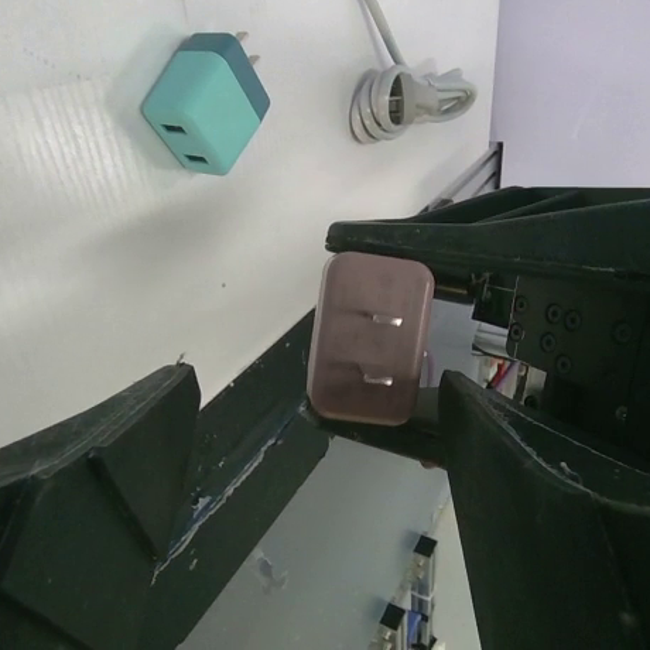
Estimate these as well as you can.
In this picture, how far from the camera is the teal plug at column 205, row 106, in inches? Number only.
8.8

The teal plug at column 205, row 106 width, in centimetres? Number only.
4.4

